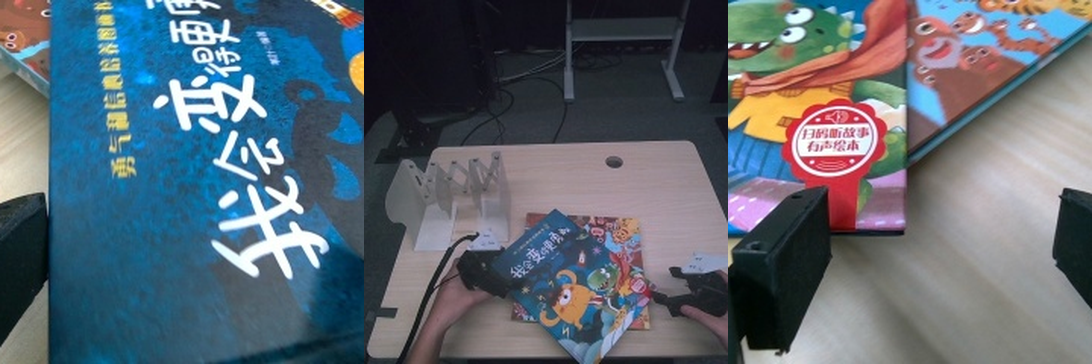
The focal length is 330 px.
Compute the norm of the vector from the blue cover near 202,188 to the point at 193,334.
a. 0.021 meters
b. 0.037 meters
b
Which is further off, the blue cover near 202,188 or the point at 296,93?
a. the blue cover near 202,188
b. the point at 296,93
b
Please determine how far apart the point at 119,91 and the point at 153,338 are.
a. 0.041 meters
b. 0.074 meters
b
Tell me the distance between the point at 120,263 and the point at 257,20.
a. 0.067 meters
b. 0.035 meters
c. 0.129 meters
d. 0.246 meters
c
How far is the point at 257,20 from where the picture was taken?
a. 0.317 meters
b. 0.035 meters
c. 0.072 meters
d. 0.151 meters
d
